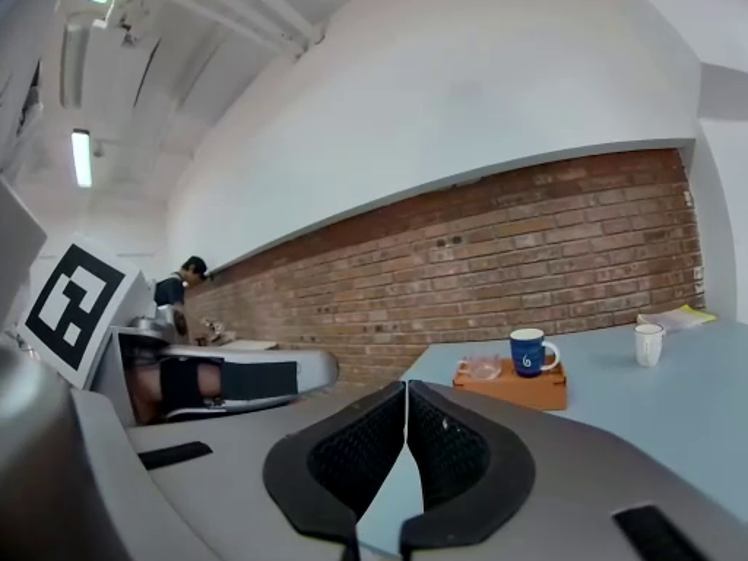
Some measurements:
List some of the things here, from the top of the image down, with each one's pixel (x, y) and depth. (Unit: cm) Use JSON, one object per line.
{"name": "blue mug", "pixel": [528, 345], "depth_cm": 39.7}
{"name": "orange cardboard box", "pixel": [548, 390], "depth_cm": 36.8}

